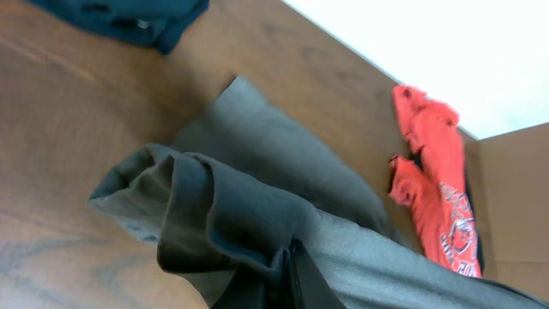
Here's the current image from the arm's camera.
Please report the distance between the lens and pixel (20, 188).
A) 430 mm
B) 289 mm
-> B
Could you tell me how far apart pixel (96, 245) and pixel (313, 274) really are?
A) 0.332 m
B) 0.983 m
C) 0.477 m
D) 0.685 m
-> A
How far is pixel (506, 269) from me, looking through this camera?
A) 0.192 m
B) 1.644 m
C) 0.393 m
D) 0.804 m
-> D
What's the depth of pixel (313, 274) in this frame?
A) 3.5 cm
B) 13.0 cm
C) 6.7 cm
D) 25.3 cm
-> C
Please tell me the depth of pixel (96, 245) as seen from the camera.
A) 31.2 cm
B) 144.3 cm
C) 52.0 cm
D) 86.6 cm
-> A
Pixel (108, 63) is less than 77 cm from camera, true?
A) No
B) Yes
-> B
